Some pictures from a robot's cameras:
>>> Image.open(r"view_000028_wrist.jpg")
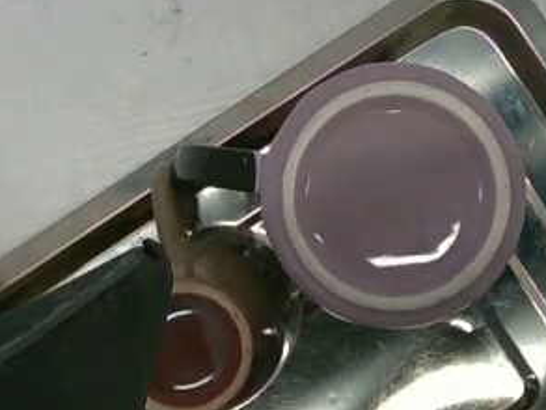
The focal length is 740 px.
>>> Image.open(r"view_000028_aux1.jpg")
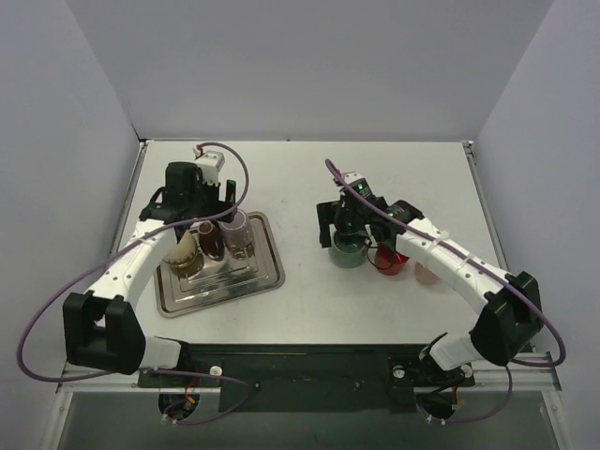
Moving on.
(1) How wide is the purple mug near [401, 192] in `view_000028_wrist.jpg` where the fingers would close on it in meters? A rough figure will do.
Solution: 0.08 m
